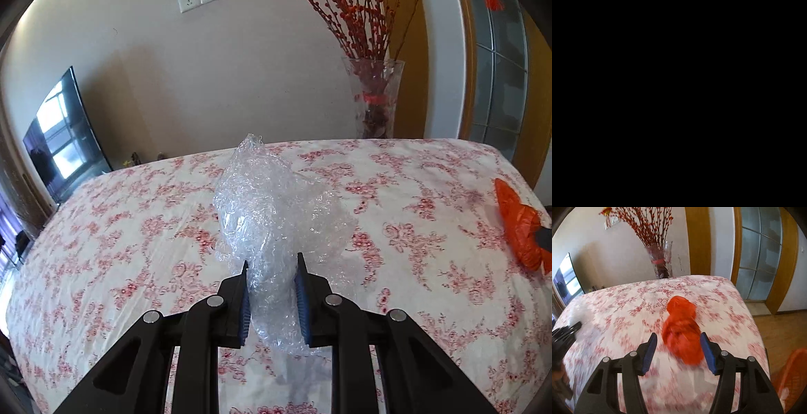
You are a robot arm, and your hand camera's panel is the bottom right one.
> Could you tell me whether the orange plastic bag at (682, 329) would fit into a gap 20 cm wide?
yes
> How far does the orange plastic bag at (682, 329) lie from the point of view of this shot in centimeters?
15.0
